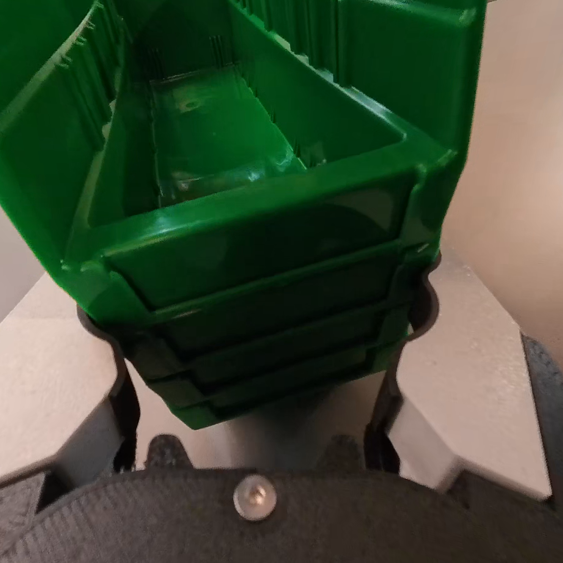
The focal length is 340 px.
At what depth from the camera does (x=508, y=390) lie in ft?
0.241

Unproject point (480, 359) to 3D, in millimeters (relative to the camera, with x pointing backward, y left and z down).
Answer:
(-80, -43, 17)

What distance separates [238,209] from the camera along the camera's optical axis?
7.7 centimetres

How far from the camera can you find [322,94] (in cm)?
13.2

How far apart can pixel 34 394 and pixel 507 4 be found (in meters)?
0.807

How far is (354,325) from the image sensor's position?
0.403 feet

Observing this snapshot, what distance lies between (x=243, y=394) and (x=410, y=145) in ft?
0.339

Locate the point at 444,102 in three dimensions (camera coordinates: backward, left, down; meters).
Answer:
(-0.079, -0.037, -0.042)

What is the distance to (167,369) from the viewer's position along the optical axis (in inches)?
4.23

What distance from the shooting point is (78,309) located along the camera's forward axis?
8.6 cm

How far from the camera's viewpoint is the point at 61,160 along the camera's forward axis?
81 mm

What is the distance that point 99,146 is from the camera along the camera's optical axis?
0.107 m

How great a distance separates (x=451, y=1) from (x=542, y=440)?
86mm

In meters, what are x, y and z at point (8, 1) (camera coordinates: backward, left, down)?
(-0.075, 0.067, -0.069)

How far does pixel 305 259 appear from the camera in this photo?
9.2 cm
